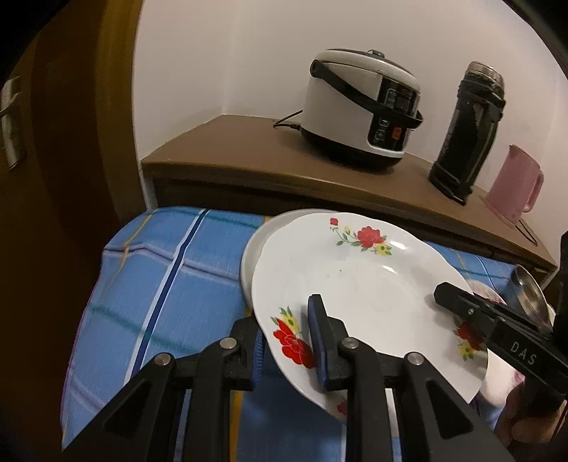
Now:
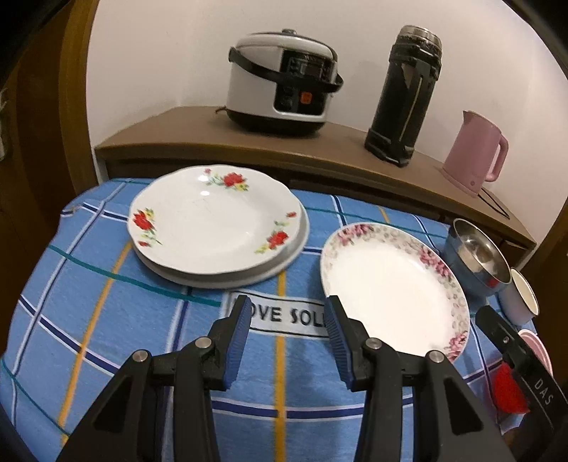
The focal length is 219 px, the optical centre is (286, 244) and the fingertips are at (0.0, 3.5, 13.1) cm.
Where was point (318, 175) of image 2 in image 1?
[406, 218]
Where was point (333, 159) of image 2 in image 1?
[422, 204]
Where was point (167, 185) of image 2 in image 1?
[289, 240]
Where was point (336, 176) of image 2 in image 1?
[419, 219]
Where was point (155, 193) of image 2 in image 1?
[278, 251]
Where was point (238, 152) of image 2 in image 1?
[338, 192]
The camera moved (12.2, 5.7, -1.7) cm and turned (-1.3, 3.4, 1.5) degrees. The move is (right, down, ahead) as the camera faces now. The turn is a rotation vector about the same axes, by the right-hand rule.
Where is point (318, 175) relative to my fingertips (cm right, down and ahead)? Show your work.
In image 1: (406, 218)
Lens distortion: too large to triangulate
Estimated depth ≈ 33.6 cm
Right of the camera ≈ 5.2 cm
Down from the camera ≈ -11.1 cm
From the fingertips = (right, down, depth) − fingertips = (5.2, -11.1, 33.6) − (0.0, 3.5, 13.1) = (5.2, -14.6, 20.5) cm
Between the fingers? no
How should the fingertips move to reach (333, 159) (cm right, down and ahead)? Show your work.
In image 1: (422, 204)
Lens distortion: too large to triangulate
Estimated depth ≈ 32.2 cm
Right of the camera ≈ 7.6 cm
Down from the camera ≈ -13.5 cm
From the fingertips = (right, down, depth) − fingertips = (7.6, -13.5, 32.2) − (0.0, 3.5, 13.1) = (7.6, -17.0, 19.1) cm
Between the fingers? no
